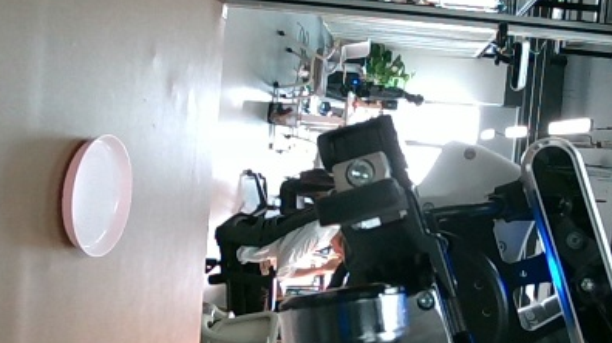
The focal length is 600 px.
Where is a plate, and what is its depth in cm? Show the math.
Location: (98, 186)
Edges: (97, 138), (97, 255)
Apparent size = 255 - 138 = 117 px
Actual size: about 17.8 cm
Depth = focal length * actual size / apparent size = 600 * 17.8 / 117 = 91.3 cm
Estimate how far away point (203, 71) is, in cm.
137.1
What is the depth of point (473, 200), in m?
0.302
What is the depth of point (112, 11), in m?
0.901
